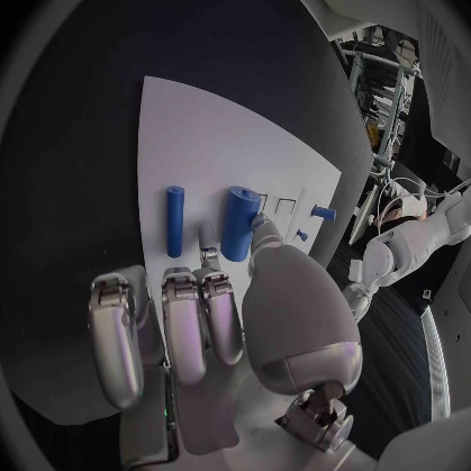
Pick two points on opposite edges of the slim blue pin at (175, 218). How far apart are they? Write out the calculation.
Physical size ≈ 5.4 cm
Opposite edges: (175, 186), (175, 257)
Apparent size = 257 - 186 = 71 px
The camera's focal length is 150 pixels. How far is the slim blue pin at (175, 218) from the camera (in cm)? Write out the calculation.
Depth = focal length * physical size / apparent size = 150 * 5.4 / 71 = 11.4 cm
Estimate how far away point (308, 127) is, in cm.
17.8
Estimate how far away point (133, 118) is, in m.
0.070
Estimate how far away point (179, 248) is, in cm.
13.4
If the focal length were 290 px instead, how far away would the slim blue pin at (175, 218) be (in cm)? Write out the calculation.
Depth = focal length * physical size / apparent size = 290 * 5.4 / 71 = 22.1 cm
